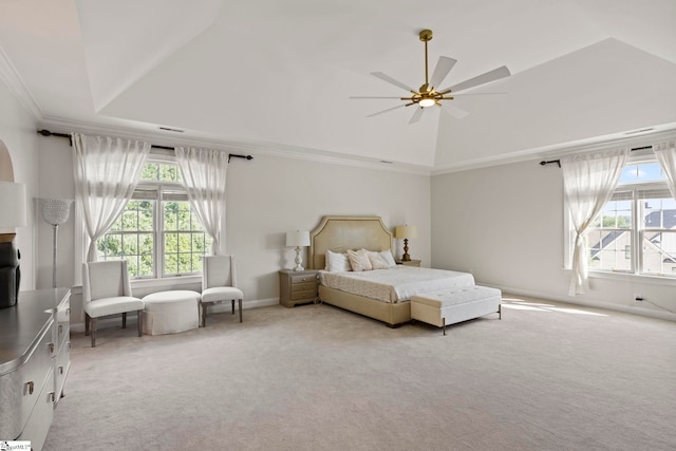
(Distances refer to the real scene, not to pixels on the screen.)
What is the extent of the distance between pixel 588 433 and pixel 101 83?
5131 millimetres

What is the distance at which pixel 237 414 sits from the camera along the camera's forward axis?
2.60m

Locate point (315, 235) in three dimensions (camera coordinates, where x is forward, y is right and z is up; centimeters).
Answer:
(654, -42, -18)

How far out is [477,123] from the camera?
20.1ft

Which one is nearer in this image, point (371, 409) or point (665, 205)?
point (371, 409)

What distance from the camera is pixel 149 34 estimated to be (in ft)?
10.4

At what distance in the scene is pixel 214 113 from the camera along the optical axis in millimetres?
4809

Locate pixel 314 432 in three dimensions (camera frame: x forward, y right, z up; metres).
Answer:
(2.38, -0.16, -1.41)

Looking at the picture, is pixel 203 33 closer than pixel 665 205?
Yes

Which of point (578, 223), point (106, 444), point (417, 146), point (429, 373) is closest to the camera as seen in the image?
point (106, 444)

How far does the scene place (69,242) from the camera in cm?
456

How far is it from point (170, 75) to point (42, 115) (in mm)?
1656

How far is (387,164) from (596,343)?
483 centimetres

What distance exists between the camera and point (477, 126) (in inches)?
243

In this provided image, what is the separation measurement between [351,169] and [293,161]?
1.35m

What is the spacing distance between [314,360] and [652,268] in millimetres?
5375

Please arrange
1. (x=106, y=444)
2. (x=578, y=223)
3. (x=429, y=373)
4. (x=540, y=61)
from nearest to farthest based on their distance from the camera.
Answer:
(x=106, y=444) → (x=429, y=373) → (x=540, y=61) → (x=578, y=223)

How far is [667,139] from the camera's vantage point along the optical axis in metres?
5.00

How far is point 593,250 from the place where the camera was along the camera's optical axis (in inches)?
234

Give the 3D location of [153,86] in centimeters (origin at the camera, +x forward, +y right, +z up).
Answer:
(421, -222, 168)

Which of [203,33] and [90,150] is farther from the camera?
[90,150]

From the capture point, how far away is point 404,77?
4.88m

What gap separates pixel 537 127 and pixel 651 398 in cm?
414
